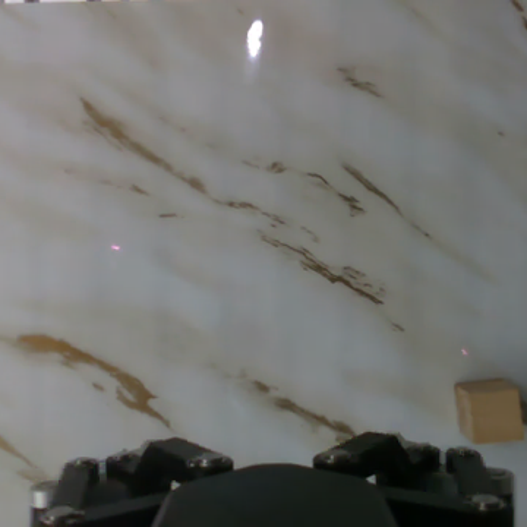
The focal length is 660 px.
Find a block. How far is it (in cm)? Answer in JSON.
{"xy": [488, 397], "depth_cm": 38.8}
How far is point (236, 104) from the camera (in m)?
0.42
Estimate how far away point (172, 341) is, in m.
0.42
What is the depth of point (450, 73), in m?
0.42
